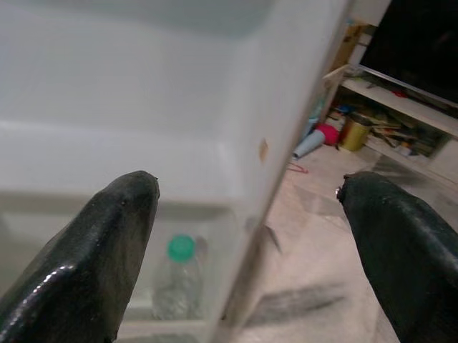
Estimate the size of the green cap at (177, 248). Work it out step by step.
Actual span ~ 2.9 cm
Opposite edges: (167, 248), (194, 248)
Apparent span = 194 - 167 = 27 px
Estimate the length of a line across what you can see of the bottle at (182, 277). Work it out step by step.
Actual span ~ 6.0 cm
Opposite edges: (154, 277), (201, 277)
Apparent span = 201 - 154 = 47 px
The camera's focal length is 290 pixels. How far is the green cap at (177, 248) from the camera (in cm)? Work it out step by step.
Depth = focal length * actual span / apparent span = 290 * 2.9 / 27 = 31.1 cm
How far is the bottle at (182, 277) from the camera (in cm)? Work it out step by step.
Depth = focal length * actual span / apparent span = 290 * 6.0 / 47 = 37.0 cm
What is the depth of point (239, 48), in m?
0.193
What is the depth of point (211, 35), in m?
0.188
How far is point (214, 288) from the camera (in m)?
0.314
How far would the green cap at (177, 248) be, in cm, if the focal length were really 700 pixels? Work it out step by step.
Depth = focal length * actual span / apparent span = 700 * 2.9 / 27 = 75.2 cm
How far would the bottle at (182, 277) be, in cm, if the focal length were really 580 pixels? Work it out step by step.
Depth = focal length * actual span / apparent span = 580 * 6.0 / 47 = 74.0 cm
